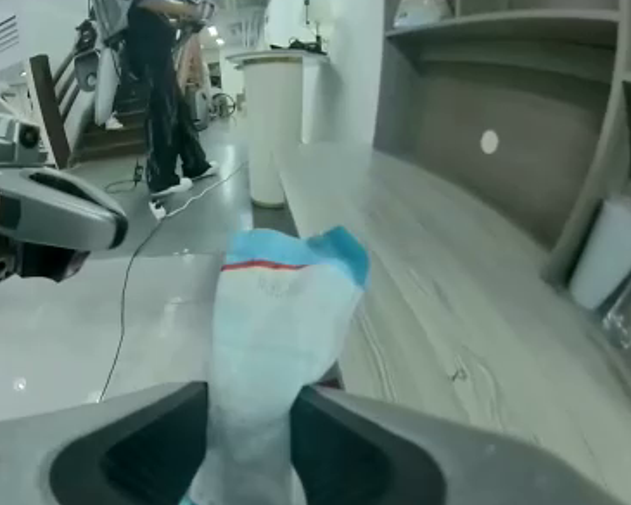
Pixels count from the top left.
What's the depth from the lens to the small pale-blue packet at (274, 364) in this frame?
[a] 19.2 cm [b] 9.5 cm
b
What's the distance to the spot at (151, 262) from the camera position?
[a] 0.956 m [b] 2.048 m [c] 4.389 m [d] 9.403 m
a
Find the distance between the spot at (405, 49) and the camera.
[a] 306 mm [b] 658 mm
b
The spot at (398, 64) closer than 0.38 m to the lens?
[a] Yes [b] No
b
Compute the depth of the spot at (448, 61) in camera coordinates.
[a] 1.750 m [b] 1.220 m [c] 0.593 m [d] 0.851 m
c
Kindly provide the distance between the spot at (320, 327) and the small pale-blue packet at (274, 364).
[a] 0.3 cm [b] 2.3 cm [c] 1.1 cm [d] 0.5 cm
b
